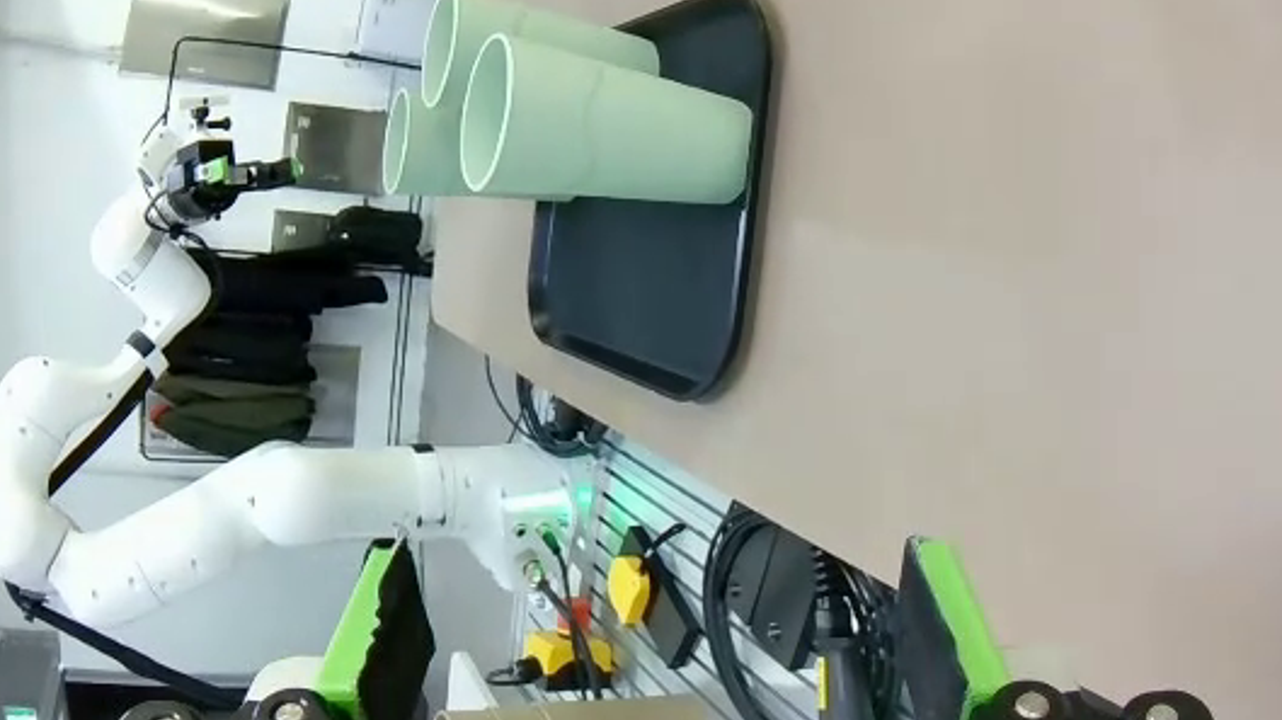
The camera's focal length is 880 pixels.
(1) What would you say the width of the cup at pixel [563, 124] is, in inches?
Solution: 2.8 inches
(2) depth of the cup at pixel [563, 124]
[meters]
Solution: 0.442 meters
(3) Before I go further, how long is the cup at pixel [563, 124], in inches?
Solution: 6.7 inches
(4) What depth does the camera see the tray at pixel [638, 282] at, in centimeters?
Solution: 63.3 centimeters
